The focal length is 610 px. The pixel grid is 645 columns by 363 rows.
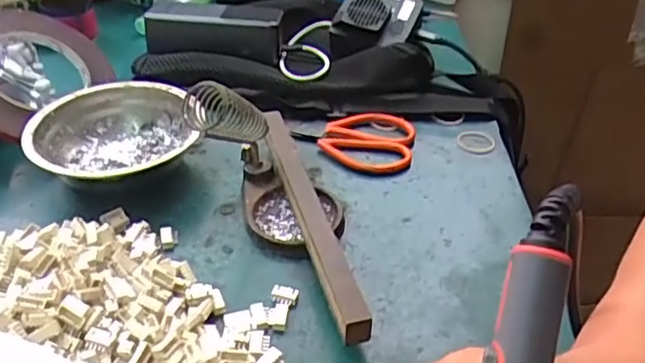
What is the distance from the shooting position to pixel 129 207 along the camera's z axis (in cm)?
43.0

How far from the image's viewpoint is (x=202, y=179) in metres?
0.47

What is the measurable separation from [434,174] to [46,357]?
290 mm

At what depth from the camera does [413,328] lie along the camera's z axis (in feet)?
1.17

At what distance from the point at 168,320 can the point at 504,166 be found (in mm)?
277

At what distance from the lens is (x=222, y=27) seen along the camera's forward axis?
0.55 metres

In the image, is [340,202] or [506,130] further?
[506,130]

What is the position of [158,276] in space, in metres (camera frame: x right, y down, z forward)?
(-0.097, 0.056, 0.361)

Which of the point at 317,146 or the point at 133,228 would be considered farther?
the point at 317,146

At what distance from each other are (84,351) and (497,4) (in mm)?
555

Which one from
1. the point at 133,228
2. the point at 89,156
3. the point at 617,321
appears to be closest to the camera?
the point at 617,321

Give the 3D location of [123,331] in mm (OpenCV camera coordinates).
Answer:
(-107, 80, 328)

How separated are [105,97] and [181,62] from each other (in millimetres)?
78

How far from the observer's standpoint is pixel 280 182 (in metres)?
0.44

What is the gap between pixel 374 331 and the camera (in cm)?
35.7

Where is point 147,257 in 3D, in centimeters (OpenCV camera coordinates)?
(-10.9, 4.7, 38.2)

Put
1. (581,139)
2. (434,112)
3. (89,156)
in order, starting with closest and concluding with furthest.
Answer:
1. (89,156)
2. (434,112)
3. (581,139)

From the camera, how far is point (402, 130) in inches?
19.86

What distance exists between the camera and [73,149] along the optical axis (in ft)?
1.57

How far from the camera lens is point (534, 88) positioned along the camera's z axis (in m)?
0.75

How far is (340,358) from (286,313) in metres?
0.04

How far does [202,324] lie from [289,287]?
58 millimetres

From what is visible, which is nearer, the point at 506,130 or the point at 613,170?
the point at 506,130
